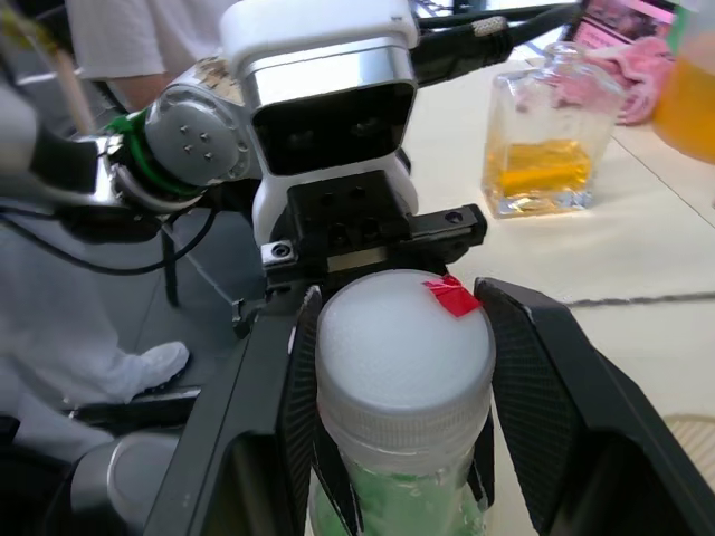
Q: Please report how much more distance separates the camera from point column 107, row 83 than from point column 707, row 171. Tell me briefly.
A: By about 381 millimetres.
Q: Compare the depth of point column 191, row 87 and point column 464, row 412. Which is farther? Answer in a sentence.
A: My answer is point column 191, row 87.
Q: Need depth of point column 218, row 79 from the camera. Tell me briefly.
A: About 215 millimetres from the camera.
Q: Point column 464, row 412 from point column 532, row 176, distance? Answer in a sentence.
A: The distance is about 348 millimetres.
